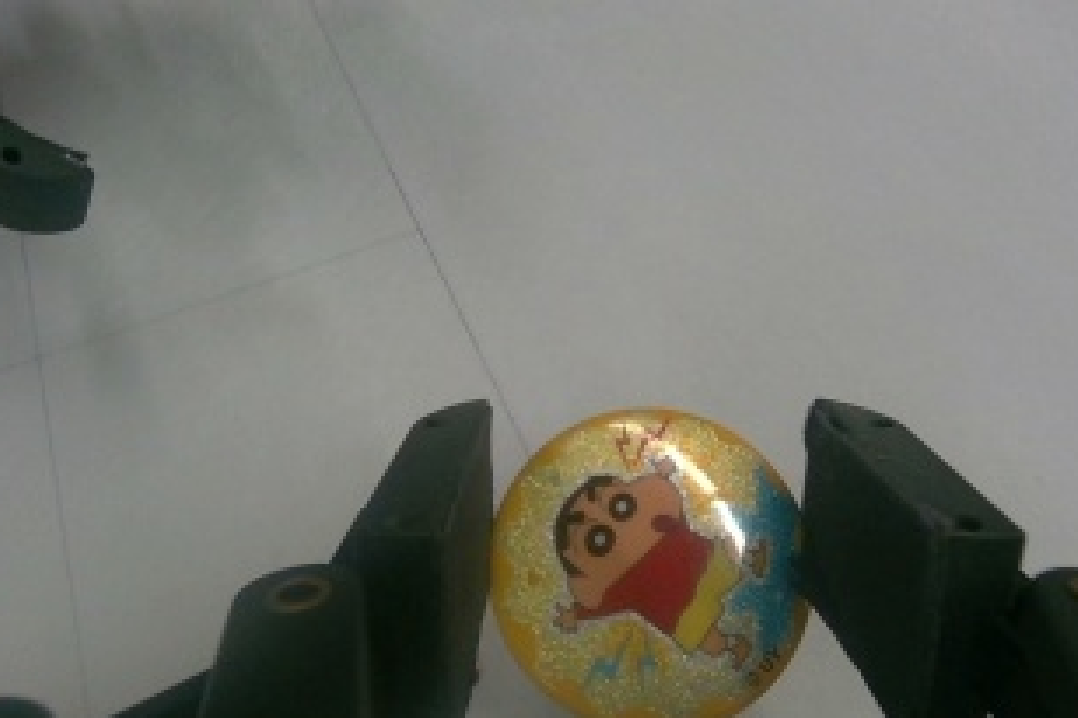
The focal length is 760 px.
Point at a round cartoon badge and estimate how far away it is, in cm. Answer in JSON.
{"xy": [649, 604], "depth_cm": 8.3}
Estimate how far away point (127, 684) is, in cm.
13.7
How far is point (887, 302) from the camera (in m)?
0.179
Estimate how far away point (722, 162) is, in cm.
20.3
